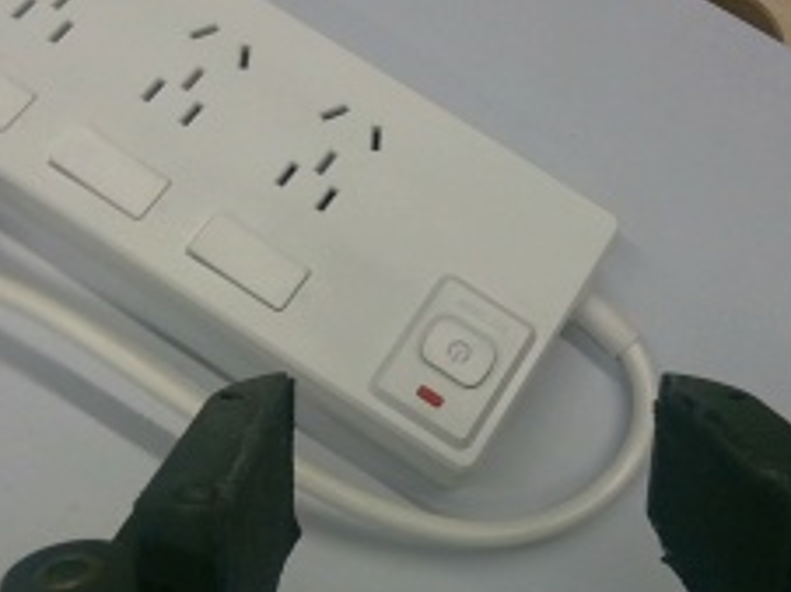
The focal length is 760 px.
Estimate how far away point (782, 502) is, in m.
0.07
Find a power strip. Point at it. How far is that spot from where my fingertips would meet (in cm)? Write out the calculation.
Where the fingertips would meet: pixel (464, 429), depth ~ 11.2 cm
Power strip: pixel (190, 176), depth ~ 19.9 cm
Ahead = object depth - fingertip depth = 19.9 - 11.2 = 8.7 cm
Right of the fingertips ~ -6.5 cm
Down from the fingertips ~ -6.1 cm
Distance = sqrt(ahead**2 + right**2 + down**2) = sqrt(8.7**2 + (-6.5)**2 + (-6.1)**2) = 12.5 cm
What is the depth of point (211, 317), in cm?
19.2
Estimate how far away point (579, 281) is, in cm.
20.2
